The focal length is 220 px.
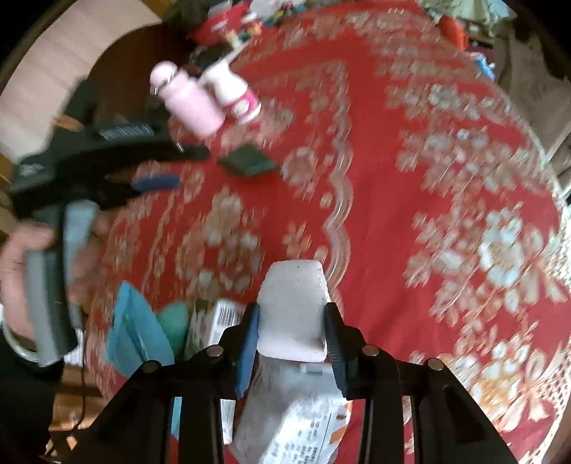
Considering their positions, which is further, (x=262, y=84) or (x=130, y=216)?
(x=130, y=216)

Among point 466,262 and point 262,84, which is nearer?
point 466,262

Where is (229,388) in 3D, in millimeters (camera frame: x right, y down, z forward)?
(-19, 44, 60)

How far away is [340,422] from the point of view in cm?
10.9

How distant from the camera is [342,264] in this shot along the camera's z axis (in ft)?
0.524

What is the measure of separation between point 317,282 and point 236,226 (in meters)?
0.128

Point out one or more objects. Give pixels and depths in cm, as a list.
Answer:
- white printed carton (296, 428): 10.5 cm
- barcoded box (223, 318): 14.0 cm

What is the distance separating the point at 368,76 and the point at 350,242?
0.887 feet

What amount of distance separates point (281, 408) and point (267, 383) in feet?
0.062

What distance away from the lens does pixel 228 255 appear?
0.210 m

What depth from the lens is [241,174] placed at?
216 mm

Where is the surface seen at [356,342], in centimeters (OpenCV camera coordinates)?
(2.7, 3.5, 7.7)

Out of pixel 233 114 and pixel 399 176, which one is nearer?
pixel 399 176

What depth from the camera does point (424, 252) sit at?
5.34 inches

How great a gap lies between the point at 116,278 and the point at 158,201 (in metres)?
0.167

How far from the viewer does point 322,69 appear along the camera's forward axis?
0.930ft

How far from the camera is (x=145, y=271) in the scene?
0.271 meters

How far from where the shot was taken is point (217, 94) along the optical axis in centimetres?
25.0
